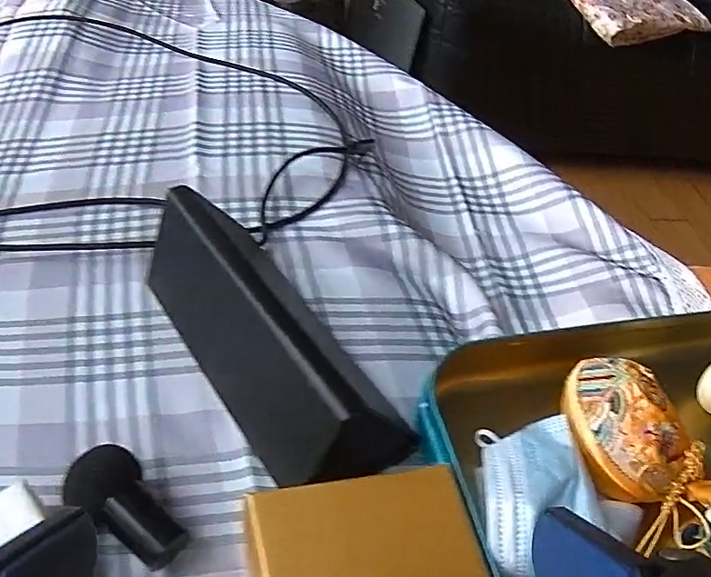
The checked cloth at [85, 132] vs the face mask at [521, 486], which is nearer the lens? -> the face mask
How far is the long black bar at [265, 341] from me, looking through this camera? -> 284 millimetres
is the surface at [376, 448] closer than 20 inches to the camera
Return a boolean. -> true
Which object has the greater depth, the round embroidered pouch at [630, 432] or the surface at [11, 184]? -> the surface at [11, 184]
